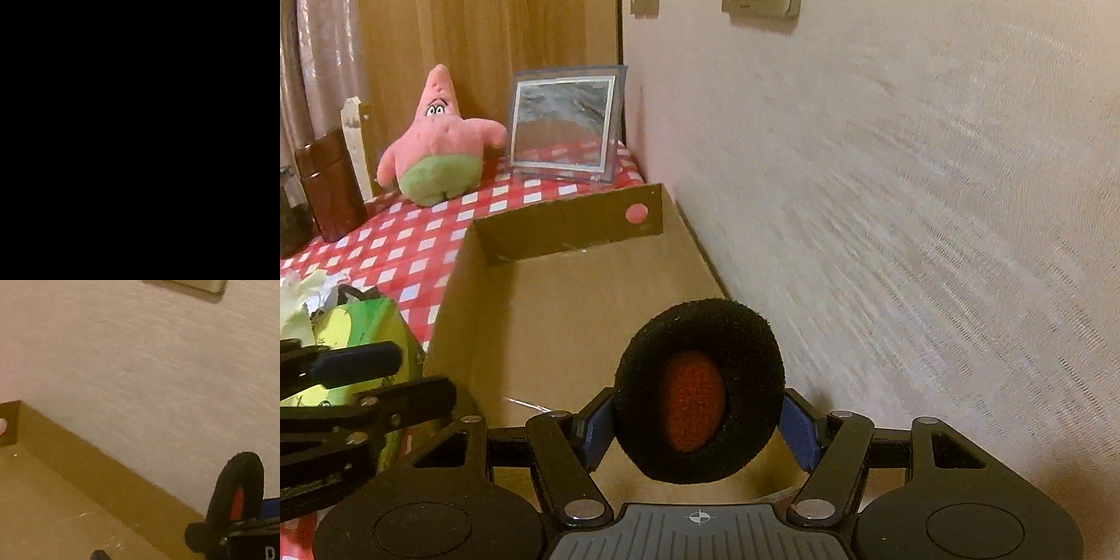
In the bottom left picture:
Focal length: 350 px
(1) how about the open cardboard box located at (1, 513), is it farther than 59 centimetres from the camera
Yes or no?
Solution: no
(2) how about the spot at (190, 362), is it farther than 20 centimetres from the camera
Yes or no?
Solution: yes
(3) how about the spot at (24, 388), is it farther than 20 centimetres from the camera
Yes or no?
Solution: yes
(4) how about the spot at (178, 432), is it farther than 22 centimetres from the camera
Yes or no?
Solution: yes
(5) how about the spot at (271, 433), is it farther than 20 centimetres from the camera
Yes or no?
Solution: yes
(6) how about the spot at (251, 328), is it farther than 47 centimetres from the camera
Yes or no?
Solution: no
